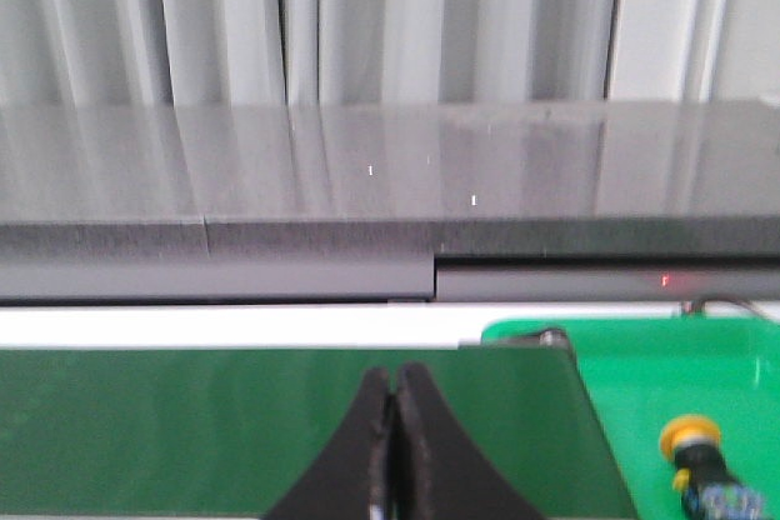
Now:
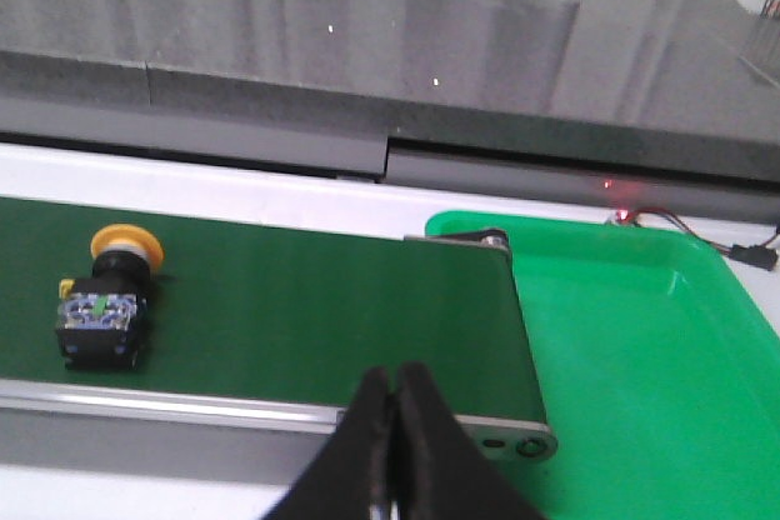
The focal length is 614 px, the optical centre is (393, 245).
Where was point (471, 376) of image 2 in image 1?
[549, 477]
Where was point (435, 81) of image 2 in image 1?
[474, 200]
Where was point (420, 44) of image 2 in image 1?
[455, 172]
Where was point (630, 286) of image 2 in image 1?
[712, 379]
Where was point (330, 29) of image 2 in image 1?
[370, 171]
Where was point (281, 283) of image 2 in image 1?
[339, 399]
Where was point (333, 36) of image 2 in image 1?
[373, 176]
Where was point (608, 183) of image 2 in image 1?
[665, 277]
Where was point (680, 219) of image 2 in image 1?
[750, 303]
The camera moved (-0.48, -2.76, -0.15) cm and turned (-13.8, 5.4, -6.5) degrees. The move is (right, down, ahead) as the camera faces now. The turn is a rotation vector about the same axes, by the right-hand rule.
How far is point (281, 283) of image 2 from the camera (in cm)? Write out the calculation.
Match in image 1: (339, 399)
Lens distortion: small
Corrected for the turn = (339, 399) rotated by (13.8, -5.4, 6.5) degrees = (274, 239)
Shift in y = 239 - 283 = -44 px
Pixels from centre = 239 - 245 = -6 px
Depth = (focal length * move down - pixels from centre * move ahead) / shift = (614 * (-2.76) - (-6) * (-0.15)) / (-44) = (-1694.64 - 0.9) / (-44) = -1695.54 / (-44) = 38.5 cm
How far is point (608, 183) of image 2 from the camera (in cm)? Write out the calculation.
Match in image 1: (665, 277)
Lens distortion: small
Corrected for the turn = (665, 277) rotated by (13.8, -5.4, 6.5) degrees = (604, 156)
Shift in y = 156 - 183 = -27 px
Pixels from centre = 156 - 245 = -89 px
Depth = (focal length * move down - pixels from centre * move ahead) / shift = (614 * (-2.76) - (-89) * (-0.15)) / (-27) = (-1694.64 - 13.35) / (-27) = -1707.99 / (-27) = 63.3 cm
